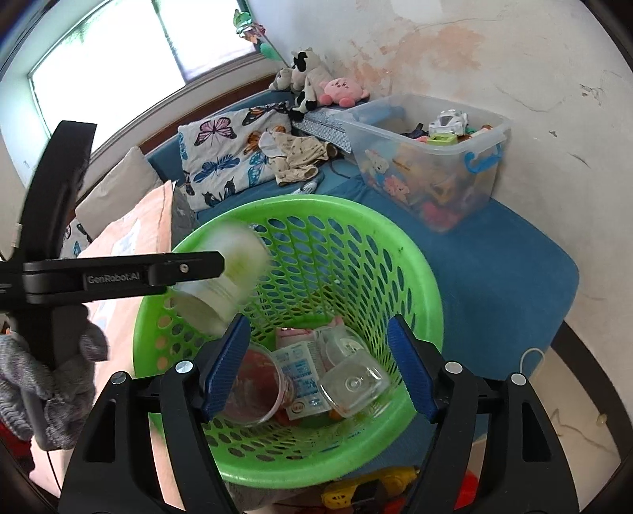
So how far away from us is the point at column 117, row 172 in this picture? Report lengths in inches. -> 35.4
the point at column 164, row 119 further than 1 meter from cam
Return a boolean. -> True
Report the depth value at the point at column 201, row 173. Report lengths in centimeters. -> 106.6
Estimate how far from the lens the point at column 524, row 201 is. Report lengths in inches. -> 19.1
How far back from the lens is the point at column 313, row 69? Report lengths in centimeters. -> 92.4
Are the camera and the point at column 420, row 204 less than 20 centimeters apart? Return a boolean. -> False
